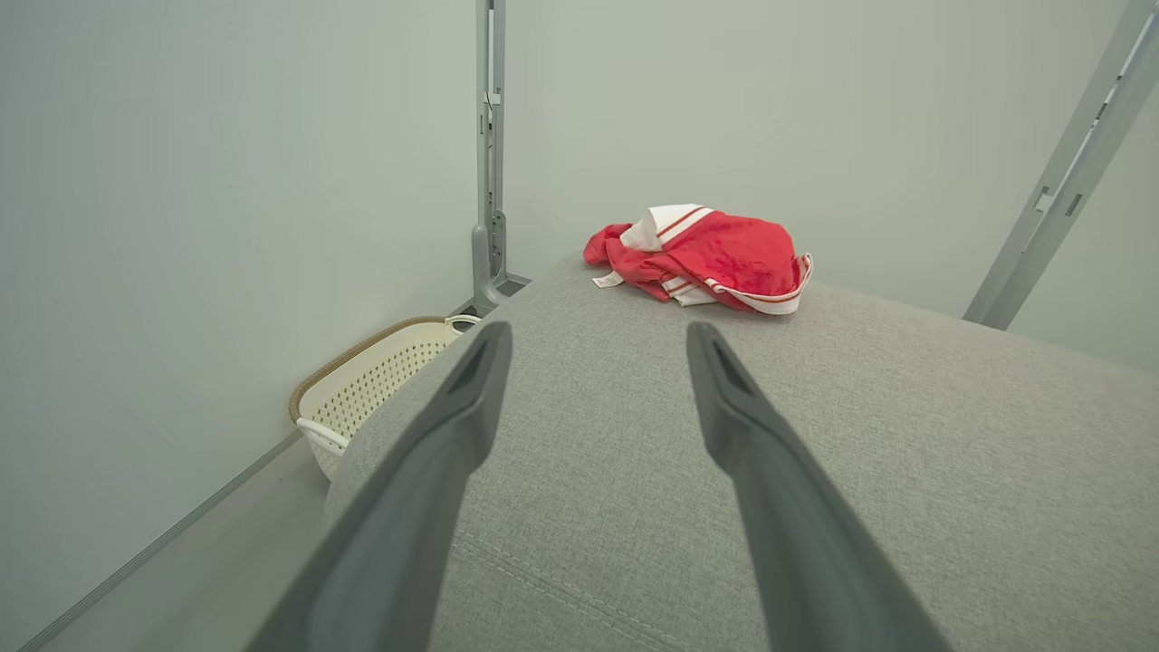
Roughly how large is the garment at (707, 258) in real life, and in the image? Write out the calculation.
True span: about 23.9 cm
Edges: (595, 235), (808, 279)
Span in the image = sqrt((808 - 595)^2 + (279 - 235)^2) = 217 px
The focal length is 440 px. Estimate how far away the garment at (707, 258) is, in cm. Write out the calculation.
Distance from the camera = focal length * true span / span in the image = 440 * 23.9 / 217 = 48.5 cm
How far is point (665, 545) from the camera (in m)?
0.25
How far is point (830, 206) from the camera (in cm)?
77.9
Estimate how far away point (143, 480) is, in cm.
43.7
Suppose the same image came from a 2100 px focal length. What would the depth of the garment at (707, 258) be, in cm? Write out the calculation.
Distance from the camera = focal length * true span / span in the image = 2100 * 23.9 / 217 = 231.3 cm
